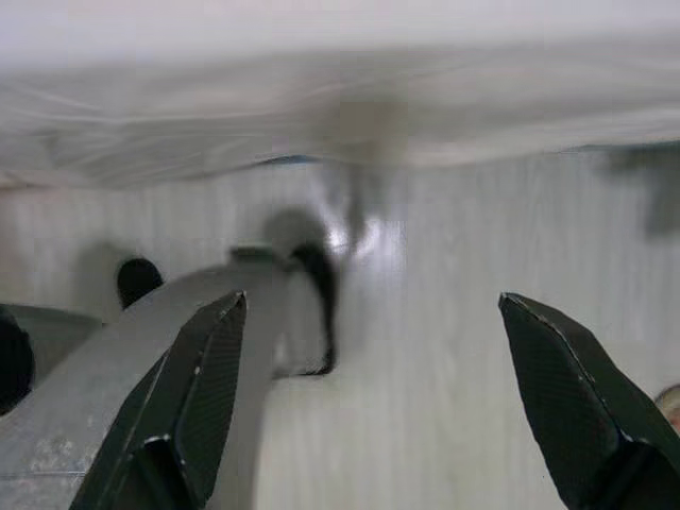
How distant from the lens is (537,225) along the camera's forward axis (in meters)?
0.602

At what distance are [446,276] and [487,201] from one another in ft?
0.392

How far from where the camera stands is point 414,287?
61.0 cm

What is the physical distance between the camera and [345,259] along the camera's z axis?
23.89 inches

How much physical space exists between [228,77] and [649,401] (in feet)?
0.542

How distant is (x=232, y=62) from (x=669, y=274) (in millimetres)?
677

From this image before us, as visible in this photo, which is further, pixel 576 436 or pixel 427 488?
pixel 427 488

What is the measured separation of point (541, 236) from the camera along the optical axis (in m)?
0.603

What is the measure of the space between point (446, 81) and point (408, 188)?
1.365ft

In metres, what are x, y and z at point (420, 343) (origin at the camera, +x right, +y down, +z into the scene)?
(0.116, 0.136, 0.620)

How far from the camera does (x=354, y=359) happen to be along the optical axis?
0.622 metres

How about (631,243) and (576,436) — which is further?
(631,243)

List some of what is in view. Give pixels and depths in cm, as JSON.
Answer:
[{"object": "hanging bed sheet", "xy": [340, 96], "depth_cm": 18.9}]

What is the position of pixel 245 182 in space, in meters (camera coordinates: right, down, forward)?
(-0.129, -0.093, 0.589)

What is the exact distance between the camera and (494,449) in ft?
2.083

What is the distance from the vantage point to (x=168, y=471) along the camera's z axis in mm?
71

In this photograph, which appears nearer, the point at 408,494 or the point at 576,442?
the point at 576,442

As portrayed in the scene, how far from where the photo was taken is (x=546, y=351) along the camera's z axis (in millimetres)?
90
